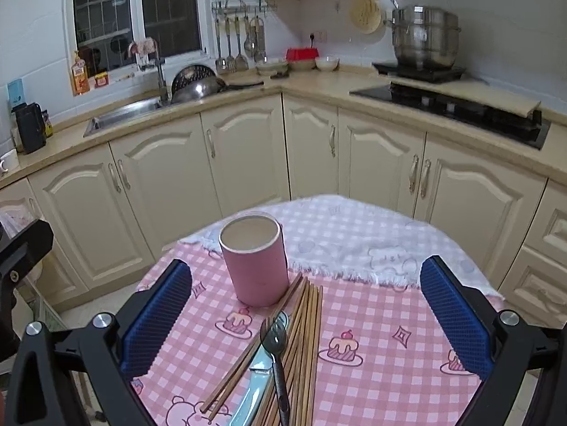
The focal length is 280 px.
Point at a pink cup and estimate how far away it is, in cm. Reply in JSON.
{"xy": [253, 259], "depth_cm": 32.5}
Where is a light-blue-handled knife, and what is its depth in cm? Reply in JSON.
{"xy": [252, 392], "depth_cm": 25.1}
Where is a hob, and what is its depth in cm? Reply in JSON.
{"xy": [455, 106], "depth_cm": 82.5}
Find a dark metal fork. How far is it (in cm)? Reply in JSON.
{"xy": [276, 360], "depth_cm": 28.3}
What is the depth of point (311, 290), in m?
0.391
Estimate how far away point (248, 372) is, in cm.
27.9
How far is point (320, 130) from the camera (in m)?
1.244
